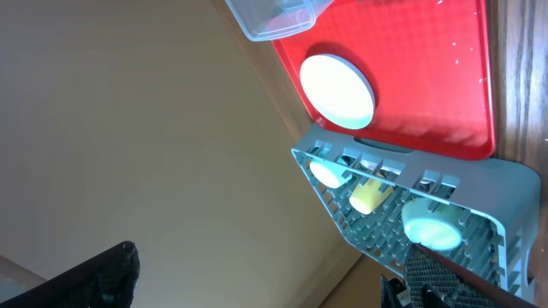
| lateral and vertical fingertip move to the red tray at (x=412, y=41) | right: 0.199m and up: 0.053m |
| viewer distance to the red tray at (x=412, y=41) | 0.394m |
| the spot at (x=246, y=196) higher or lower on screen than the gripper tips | higher |
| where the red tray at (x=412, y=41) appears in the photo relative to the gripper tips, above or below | above |
